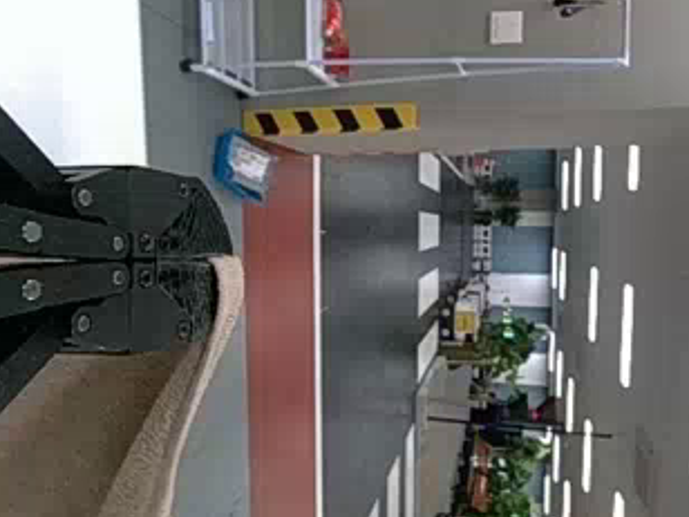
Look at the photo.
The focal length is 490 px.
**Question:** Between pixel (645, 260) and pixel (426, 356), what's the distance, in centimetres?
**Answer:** 346.7

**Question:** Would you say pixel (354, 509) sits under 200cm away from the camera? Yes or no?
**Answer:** No.

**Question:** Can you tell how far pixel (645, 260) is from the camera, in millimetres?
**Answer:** 4978

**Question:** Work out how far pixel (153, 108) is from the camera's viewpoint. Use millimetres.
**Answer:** 1714

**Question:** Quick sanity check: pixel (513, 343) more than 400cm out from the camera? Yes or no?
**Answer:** Yes.

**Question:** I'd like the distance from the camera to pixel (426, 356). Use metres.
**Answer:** 7.363

